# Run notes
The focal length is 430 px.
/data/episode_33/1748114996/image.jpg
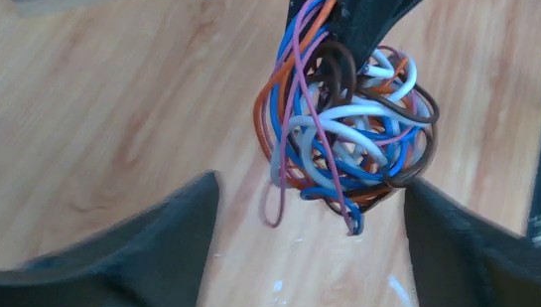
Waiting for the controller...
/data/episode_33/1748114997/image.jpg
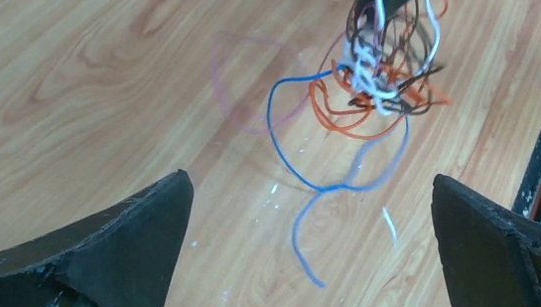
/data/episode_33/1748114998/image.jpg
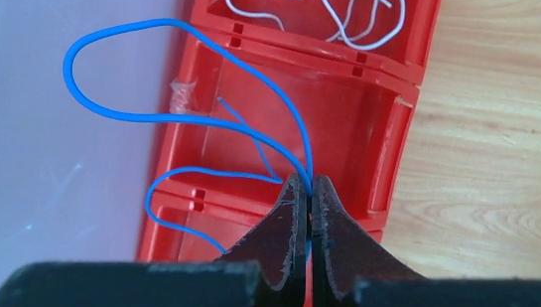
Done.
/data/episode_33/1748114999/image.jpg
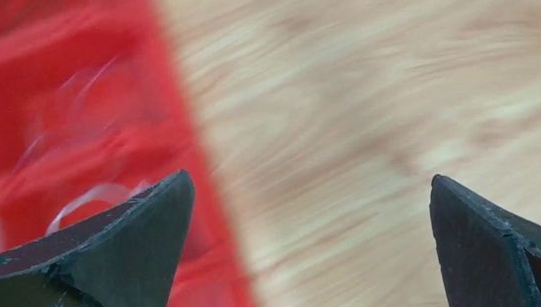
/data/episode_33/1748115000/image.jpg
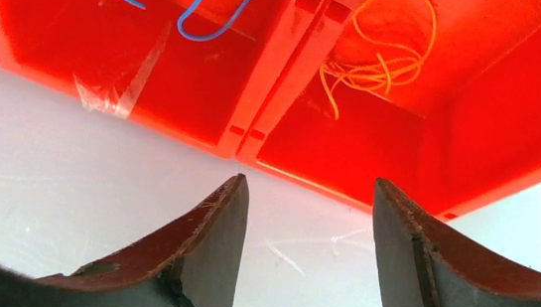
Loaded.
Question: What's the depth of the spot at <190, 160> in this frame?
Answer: 0.240 m

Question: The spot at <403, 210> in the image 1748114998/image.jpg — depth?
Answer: 0.382 m

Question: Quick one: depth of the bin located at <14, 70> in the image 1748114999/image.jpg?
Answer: 0.416 m

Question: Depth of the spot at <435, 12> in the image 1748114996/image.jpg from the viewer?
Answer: 0.452 m

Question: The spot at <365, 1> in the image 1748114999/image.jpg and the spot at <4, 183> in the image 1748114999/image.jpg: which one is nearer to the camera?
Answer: The spot at <4, 183> in the image 1748114999/image.jpg

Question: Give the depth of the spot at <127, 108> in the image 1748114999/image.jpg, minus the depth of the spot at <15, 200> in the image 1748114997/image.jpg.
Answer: 0.179 m

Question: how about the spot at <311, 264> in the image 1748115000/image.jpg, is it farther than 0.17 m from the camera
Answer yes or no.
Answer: Yes

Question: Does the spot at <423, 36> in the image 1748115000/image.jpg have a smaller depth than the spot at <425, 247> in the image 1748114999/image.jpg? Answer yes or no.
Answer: Yes

